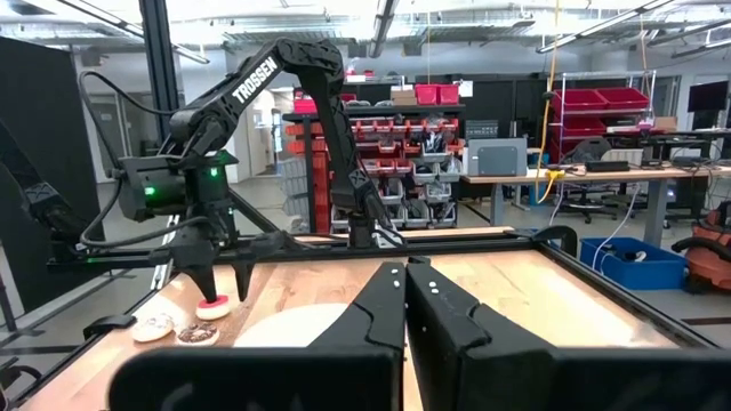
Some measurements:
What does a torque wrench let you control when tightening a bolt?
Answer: How much torque is applied
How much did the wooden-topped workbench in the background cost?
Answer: I can't tell the workbench's price from a photo.
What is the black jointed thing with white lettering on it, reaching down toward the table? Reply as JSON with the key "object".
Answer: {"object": "robot arm"}
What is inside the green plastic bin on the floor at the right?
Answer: The bin on the floor is blue.
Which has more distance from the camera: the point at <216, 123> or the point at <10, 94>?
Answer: the point at <10, 94>
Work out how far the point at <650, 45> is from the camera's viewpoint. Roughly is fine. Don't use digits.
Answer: four hundred sixty-two centimetres
